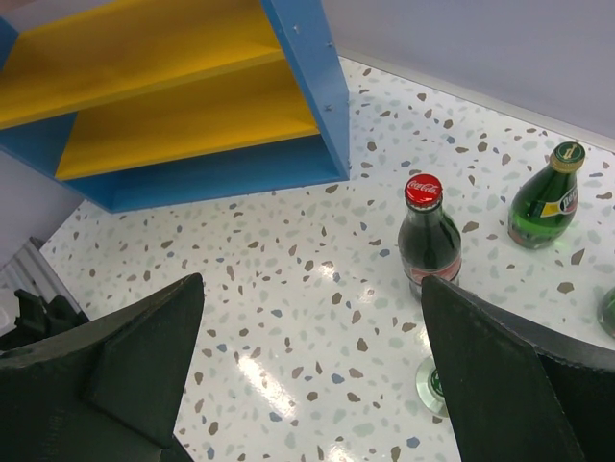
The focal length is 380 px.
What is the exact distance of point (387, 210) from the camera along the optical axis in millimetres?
598

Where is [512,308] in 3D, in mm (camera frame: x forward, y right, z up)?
(489, 257, -93)

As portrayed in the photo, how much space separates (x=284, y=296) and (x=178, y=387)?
474 mm

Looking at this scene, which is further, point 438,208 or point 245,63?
point 245,63

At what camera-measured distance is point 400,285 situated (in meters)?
0.545

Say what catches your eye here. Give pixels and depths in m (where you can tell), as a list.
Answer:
- green bottle (543, 202): 0.410 m
- cola bottle (429, 241): 0.335 m
- green-capped clear bottle (434, 385)

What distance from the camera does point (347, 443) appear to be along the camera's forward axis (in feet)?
1.592

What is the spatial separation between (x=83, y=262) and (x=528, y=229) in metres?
0.791

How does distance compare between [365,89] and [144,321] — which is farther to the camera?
[365,89]

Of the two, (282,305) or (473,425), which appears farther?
(282,305)

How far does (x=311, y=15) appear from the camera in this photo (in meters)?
0.492

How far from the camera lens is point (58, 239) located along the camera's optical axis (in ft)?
2.653

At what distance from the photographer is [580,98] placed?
0.525 m

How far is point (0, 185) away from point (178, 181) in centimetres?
34.3

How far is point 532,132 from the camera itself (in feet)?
1.886

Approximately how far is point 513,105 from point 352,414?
0.533 metres

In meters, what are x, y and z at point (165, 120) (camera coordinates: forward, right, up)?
(0.633, -0.252, 0.195)

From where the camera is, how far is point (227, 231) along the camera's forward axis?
2.219 ft
